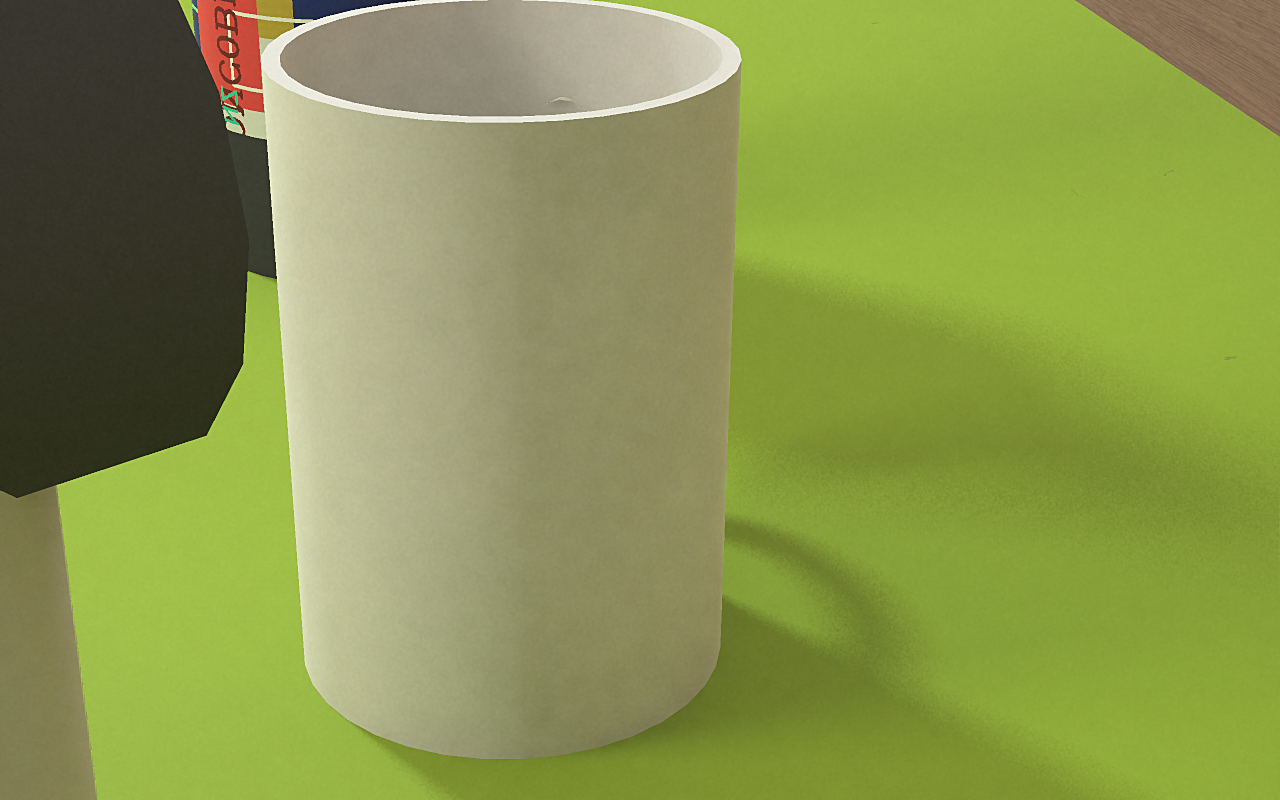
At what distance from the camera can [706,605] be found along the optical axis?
0.34 m

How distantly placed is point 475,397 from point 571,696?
59mm

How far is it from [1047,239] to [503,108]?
0.831ft

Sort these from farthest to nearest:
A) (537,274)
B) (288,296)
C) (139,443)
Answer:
(288,296) > (537,274) > (139,443)

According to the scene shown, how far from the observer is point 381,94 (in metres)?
0.35

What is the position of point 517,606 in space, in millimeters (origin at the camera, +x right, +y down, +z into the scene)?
(-20, 34, 317)

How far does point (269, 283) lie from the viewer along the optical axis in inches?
20.73

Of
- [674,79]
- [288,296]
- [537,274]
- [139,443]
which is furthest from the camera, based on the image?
[674,79]

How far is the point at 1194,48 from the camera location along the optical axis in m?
4.29

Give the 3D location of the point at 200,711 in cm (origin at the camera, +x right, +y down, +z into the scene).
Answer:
(-7.8, 5.5, 34.2)

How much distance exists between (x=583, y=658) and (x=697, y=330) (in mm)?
59

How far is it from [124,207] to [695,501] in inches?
6.92

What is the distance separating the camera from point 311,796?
12.59 inches

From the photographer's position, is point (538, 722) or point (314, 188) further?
point (538, 722)

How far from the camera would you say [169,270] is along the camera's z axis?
169 millimetres

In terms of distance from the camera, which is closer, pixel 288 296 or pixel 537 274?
pixel 537 274

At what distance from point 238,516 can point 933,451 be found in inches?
6.14

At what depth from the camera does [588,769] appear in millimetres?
328

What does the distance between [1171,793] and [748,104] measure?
40.6 centimetres

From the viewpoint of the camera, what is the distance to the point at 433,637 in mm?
321

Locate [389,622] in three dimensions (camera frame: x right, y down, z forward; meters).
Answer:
(-0.042, 0.037, 0.324)

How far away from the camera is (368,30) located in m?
0.34
